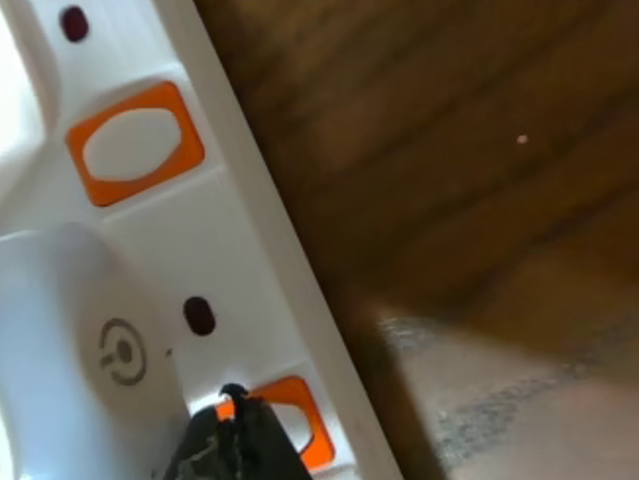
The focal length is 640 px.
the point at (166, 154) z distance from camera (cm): 10.5
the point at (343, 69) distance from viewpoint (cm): 11.5
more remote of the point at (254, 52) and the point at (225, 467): point at (254, 52)
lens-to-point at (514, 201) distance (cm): 11.1
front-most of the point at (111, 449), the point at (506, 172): point at (111, 449)
